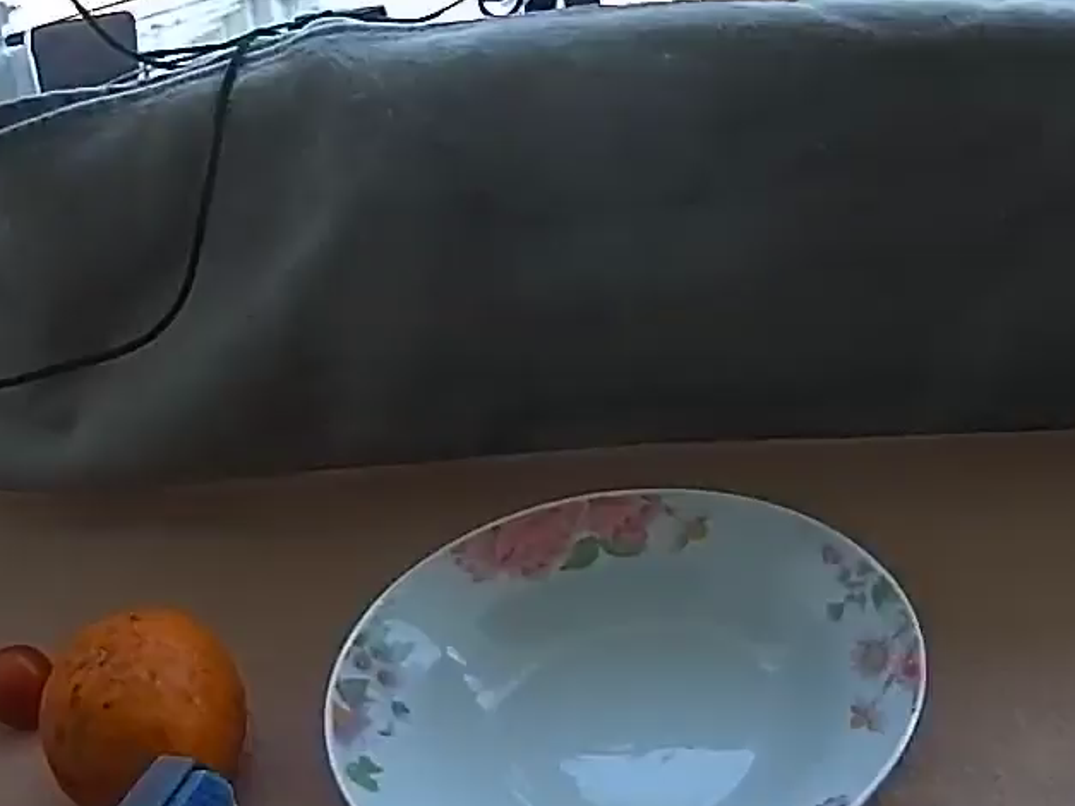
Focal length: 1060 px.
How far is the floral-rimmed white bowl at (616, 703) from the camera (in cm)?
31.1
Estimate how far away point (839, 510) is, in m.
0.405
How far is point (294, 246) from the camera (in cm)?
39.0
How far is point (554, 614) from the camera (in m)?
0.363
